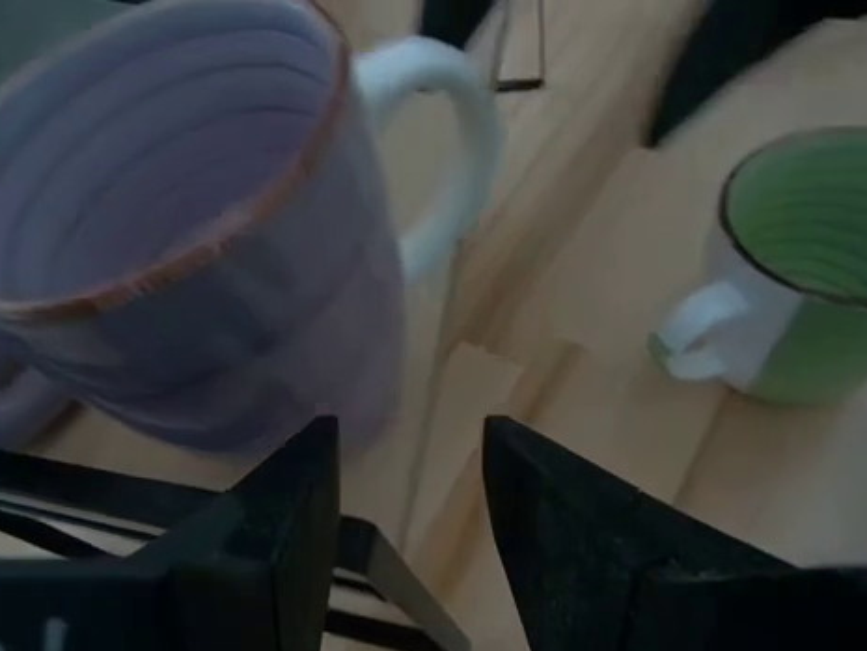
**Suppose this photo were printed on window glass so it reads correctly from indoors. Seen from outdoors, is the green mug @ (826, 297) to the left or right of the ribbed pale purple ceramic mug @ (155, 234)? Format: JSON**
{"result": "left"}

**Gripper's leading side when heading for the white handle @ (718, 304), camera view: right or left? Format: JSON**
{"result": "right"}

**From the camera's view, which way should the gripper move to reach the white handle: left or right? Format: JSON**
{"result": "right"}

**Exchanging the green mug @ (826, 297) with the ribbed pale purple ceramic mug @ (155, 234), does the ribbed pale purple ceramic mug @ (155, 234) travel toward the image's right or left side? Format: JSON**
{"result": "right"}

